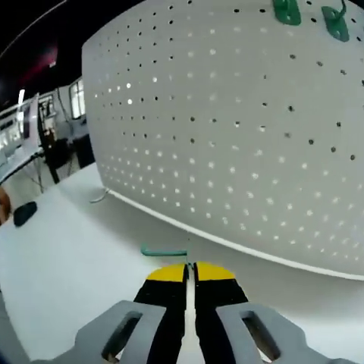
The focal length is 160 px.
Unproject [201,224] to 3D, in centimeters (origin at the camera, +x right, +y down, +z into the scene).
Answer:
(3.0, 6.6, 24.5)

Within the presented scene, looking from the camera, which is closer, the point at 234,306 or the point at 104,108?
the point at 234,306

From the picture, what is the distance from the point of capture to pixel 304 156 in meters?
0.121

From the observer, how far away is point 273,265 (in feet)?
0.611

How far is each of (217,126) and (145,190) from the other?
0.178 meters

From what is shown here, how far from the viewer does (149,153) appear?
23.5 cm

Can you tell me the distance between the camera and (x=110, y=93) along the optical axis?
0.723 feet

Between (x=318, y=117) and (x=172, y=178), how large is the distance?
19.9cm

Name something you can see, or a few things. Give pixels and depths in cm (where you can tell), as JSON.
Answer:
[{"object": "green hook", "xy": [165, 253]}, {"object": "white tabletop", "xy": [74, 250], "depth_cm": 22.1}, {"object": "upright pegboard", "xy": [248, 137], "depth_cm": 14.7}]

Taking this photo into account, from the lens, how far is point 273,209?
16.5 centimetres

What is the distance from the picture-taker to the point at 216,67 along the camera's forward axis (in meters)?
0.128

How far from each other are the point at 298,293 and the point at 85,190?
515 mm

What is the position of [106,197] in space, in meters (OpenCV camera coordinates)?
(-0.184, 0.036, 0.360)

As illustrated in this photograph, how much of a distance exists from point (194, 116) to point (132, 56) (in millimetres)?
133

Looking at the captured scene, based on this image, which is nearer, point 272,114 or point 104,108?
point 272,114

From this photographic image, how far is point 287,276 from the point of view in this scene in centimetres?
16.5

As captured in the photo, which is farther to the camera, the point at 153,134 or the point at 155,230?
the point at 155,230

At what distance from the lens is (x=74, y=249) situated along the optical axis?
0.730ft
